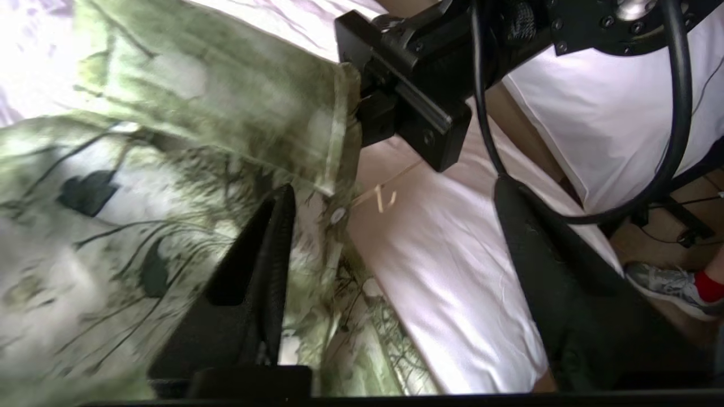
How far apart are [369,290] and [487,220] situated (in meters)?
0.20

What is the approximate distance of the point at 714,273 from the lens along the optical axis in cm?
106.6

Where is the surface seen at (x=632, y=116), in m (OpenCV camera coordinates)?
(0.663, -0.228, 0.885)

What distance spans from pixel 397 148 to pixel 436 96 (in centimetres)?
31.8

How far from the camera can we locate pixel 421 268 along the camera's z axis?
1.427ft

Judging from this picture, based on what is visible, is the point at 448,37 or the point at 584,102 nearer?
the point at 448,37

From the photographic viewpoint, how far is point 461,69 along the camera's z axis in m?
0.22

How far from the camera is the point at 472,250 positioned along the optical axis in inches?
18.12

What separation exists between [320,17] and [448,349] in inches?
21.41

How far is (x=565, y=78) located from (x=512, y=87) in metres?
0.15

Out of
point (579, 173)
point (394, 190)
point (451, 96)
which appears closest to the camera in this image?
point (451, 96)

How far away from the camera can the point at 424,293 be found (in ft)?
1.38

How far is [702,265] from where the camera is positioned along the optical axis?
1.29m

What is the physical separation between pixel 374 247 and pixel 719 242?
156.6 cm

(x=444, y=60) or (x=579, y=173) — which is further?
(x=579, y=173)

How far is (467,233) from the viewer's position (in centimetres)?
47.1

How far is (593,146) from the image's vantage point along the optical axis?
3.186 ft

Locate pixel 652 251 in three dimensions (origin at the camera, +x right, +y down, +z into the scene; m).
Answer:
(1.063, 0.152, 1.321)

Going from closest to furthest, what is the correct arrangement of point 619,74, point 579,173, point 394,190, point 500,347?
point 500,347 < point 394,190 < point 619,74 < point 579,173

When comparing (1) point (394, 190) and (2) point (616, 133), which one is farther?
(2) point (616, 133)

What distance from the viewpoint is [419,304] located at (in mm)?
411

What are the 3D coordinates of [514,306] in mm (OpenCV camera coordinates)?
(184, 117, 437)

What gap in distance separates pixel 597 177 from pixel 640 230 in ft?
1.86
